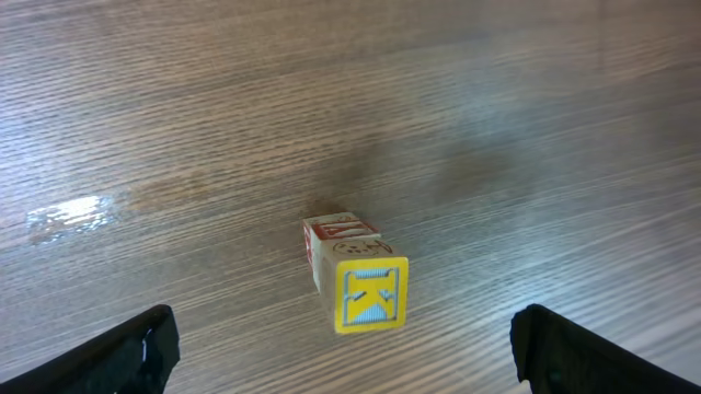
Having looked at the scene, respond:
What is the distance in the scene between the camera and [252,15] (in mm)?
193

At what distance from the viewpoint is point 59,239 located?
187mm

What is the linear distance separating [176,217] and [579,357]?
195 millimetres

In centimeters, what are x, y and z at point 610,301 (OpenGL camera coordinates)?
(22.3, -8.9, -30.2)

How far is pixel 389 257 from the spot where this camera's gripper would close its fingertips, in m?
0.05

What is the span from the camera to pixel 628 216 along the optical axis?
29.1 cm

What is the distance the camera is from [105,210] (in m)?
0.19

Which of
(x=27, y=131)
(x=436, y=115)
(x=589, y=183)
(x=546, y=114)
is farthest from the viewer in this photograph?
(x=589, y=183)

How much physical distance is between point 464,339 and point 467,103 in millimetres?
174

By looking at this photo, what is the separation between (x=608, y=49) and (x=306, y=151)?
0.23 meters

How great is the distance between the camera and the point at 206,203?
20.3cm

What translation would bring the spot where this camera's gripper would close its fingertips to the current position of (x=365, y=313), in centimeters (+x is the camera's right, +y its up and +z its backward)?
(0.7, -1.2, -4.4)

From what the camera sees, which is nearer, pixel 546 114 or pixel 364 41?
pixel 364 41

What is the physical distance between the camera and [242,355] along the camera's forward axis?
22.4cm

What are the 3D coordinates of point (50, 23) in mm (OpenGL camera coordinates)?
(-145, 85, -171)

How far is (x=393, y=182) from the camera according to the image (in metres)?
0.23

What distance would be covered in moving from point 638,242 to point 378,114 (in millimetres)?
256

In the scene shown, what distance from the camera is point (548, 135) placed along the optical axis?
25.6 cm

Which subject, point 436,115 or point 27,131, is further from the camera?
point 436,115

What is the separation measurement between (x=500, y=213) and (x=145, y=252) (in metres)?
0.23

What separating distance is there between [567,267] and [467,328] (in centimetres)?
9.8

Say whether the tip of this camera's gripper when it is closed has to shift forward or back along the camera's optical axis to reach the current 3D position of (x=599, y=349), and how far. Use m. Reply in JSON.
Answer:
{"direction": "back", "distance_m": 0.028}

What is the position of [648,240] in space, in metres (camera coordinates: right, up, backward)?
(0.256, -0.036, -0.301)

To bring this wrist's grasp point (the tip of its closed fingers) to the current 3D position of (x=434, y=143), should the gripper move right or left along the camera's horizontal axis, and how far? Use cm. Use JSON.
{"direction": "right", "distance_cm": 5.6}

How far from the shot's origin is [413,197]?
0.776ft

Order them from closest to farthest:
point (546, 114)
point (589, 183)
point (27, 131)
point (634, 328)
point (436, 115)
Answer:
point (27, 131)
point (436, 115)
point (546, 114)
point (589, 183)
point (634, 328)

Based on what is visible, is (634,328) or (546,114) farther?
(634,328)
